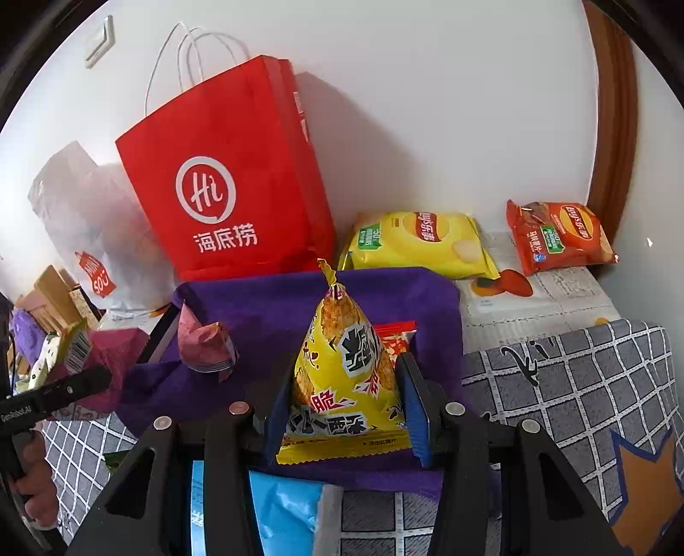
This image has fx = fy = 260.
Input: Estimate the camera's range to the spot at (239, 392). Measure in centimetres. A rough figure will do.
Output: 22 centimetres
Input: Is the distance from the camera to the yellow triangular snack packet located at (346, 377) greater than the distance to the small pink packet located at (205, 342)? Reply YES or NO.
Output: NO
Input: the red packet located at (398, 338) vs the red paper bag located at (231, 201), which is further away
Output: The red paper bag
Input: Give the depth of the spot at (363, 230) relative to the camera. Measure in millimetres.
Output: 319 millimetres
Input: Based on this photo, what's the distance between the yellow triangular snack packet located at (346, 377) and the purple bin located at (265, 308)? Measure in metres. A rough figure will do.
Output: 0.23 metres
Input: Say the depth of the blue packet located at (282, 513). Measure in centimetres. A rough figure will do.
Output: 10 centimetres
